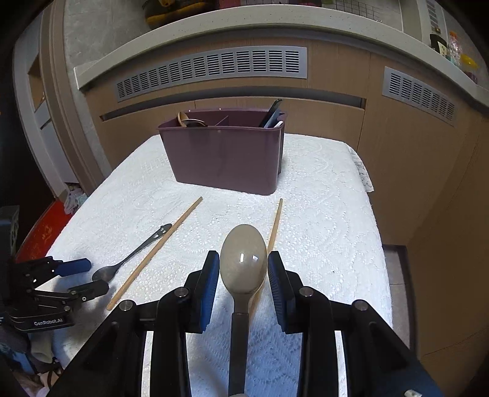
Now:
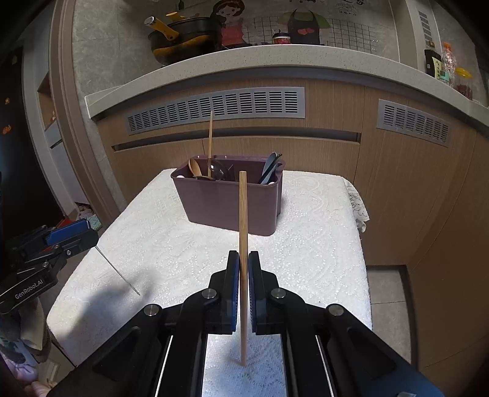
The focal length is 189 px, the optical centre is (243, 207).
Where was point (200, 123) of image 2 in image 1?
[193, 84]
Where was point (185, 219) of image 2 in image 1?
[173, 179]
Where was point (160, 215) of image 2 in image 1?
[145, 177]
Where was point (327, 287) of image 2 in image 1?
[341, 254]
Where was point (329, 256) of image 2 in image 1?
[339, 219]
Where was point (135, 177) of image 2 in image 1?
[123, 147]
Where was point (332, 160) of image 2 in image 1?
[335, 125]
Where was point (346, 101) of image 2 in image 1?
[351, 65]
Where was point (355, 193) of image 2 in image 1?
[359, 162]
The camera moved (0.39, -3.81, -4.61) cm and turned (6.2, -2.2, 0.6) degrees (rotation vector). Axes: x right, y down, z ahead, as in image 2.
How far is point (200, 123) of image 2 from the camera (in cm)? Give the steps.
Match in image 1: (193, 84)
Lens distortion: too large to triangulate
Depth ≈ 48.4 cm
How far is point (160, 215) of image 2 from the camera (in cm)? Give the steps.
Match in image 1: (145, 177)
Lens distortion: too large to triangulate
Depth ≈ 39.7 cm
